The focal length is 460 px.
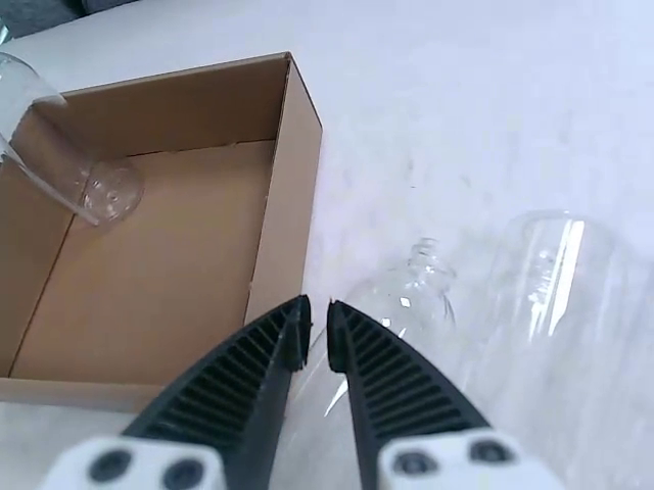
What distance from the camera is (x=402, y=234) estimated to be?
0.709ft

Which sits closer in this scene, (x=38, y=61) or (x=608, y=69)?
(x=608, y=69)

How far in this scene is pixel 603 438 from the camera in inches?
6.17

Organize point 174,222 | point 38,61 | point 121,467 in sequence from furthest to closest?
point 38,61, point 174,222, point 121,467

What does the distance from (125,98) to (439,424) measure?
0.746ft

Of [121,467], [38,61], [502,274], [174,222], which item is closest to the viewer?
[121,467]

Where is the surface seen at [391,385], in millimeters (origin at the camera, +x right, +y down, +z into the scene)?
(12, 30, 99)

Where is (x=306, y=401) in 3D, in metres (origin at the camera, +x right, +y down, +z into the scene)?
(-0.013, 0.064, 0.189)

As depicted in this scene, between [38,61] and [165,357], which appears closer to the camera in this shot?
[165,357]

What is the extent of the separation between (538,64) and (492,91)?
1.12 inches

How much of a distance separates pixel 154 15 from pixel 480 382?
0.366 meters

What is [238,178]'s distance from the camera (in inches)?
10.14

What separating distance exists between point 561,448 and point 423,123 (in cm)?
16.4

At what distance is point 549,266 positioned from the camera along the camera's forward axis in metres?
0.190

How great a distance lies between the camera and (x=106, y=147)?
0.917 ft

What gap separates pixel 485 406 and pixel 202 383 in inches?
4.54

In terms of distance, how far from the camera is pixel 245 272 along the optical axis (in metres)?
0.226

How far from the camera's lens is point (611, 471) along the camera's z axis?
5.98 inches

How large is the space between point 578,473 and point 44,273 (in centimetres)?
27.0

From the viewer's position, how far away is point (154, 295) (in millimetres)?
234

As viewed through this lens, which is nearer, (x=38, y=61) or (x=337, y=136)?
(x=337, y=136)

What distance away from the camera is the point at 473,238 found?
0.674ft

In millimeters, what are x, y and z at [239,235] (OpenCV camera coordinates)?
(-50, -5, 238)
